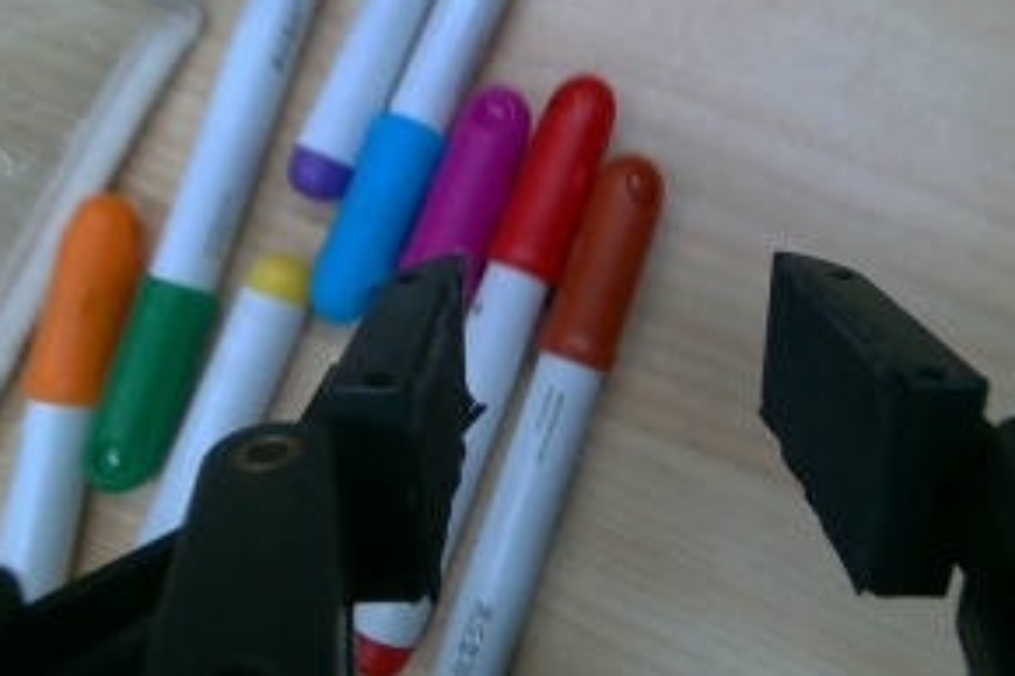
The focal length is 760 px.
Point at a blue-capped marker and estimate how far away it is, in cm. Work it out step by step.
Pixel: (383, 208)
Opposite edges: (407, 60), (468, 87)
Apparent size = √((468 - 407)² + (87 - 60)²) = 67 px
Physical size ≈ 1.5 cm
Depth = focal length × physical size / apparent size = 760 × 1.5 / 67 = 17.0 cm
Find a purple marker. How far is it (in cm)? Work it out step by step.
Pixel: (467, 183)
Opposite edges: (438, 172), (506, 199)
Apparent size = √((506 - 438)² + (199 - 172)²) = 73 px
Physical size ≈ 1.6 cm
Depth = focal length × physical size / apparent size = 760 × 1.6 / 73 = 16.7 cm
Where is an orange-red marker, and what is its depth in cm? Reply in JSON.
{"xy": [600, 267], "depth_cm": 16.4}
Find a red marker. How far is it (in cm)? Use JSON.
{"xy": [554, 215], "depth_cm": 16.5}
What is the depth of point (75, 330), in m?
0.17
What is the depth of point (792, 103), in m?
0.18
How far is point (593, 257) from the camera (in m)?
0.16
